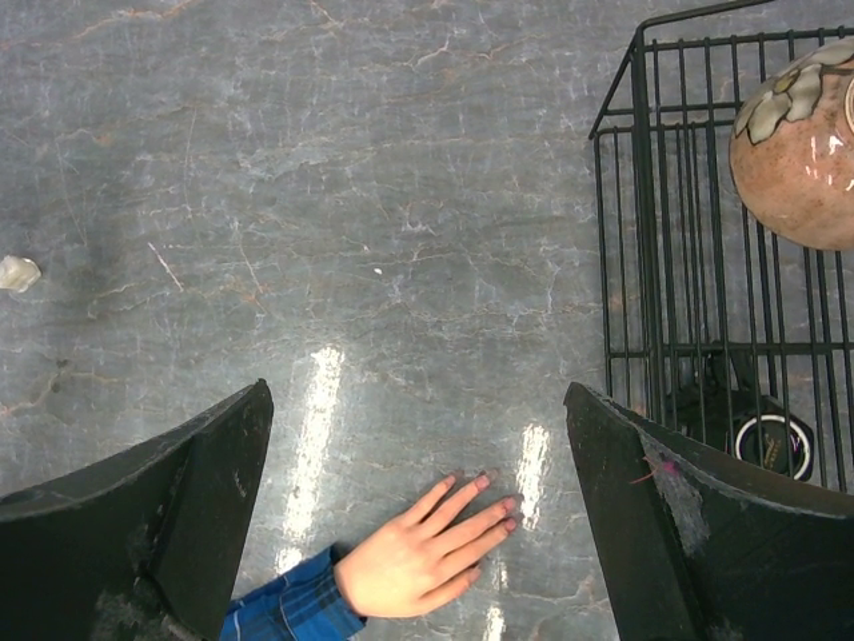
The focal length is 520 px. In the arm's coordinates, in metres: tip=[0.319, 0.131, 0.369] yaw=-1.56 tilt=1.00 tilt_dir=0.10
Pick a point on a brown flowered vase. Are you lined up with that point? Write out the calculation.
Brown flowered vase: pixel (793, 132)
Where the gripper would land if it went straight down: (475, 390)
Error right in the picture ≈ 0.198 m
Error up in the picture ≈ 0.147 m
Picture right, in the arm's axes = (cos(yaw), sin(yaw)) = (cos(-1.56), sin(-1.56)) = (0.011, -1.000)
Picture up, in the arm's axes = (-sin(yaw), cos(yaw)) = (1.000, 0.011)
Move = error right × picture right + error up × picture up = 0.198 × (0.011, -1.000) + 0.147 × (1.000, 0.011) = (0.149, -0.196) m
New position = tip + move = (0.319, 0.131) + (0.149, -0.196) = (0.468, -0.065) m
Length of the move = √(0.149² + (-0.196)²) = 0.246 m
Lined up (within 0.02 m)? 0.246 ≥ 0.02, so no
